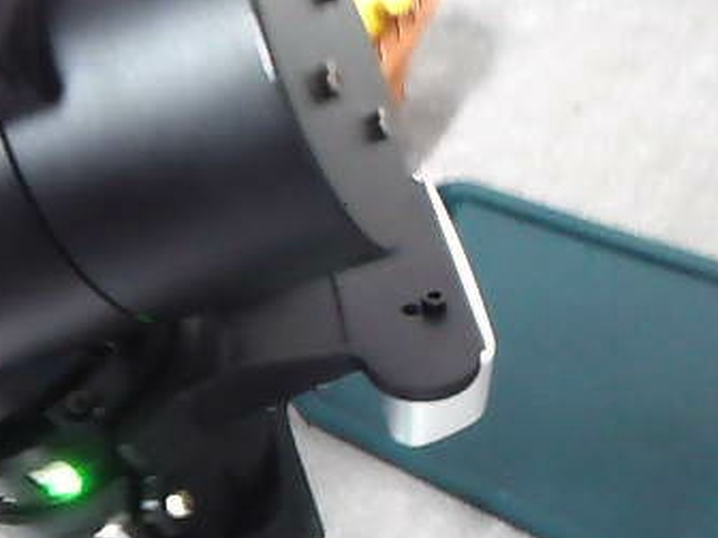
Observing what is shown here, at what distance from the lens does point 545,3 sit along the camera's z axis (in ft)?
2.045

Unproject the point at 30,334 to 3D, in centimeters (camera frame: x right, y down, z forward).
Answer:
(-5.5, 1.1, 16.4)

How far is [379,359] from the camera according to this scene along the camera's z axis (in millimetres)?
196

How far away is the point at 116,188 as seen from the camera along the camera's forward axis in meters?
0.145

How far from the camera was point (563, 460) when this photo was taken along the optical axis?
1.374 ft

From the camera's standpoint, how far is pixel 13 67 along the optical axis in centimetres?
14.1

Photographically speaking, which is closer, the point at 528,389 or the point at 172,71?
the point at 172,71

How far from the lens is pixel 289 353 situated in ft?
0.651

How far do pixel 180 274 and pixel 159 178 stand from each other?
0.018 m

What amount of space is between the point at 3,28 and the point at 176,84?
0.025m

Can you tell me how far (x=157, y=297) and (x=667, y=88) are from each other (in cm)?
45.6

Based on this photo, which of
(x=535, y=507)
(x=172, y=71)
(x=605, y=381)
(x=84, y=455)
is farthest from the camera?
(x=605, y=381)

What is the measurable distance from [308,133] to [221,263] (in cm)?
2.7

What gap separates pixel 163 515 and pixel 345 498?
0.227 meters

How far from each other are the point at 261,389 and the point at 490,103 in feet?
1.338

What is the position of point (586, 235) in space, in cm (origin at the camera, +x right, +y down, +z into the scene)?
(11.6, -1.7, 49.2)

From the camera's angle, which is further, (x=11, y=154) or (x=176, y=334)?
(x=176, y=334)

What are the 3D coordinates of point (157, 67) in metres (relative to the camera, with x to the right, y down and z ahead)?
(-0.028, -0.028, 0.140)

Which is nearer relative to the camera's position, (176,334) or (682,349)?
(176,334)

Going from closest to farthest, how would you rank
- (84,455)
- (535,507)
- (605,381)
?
1. (84,455)
2. (535,507)
3. (605,381)

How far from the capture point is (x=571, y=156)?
53.6cm

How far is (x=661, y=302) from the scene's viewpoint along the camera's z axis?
0.458 metres

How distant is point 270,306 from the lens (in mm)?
202
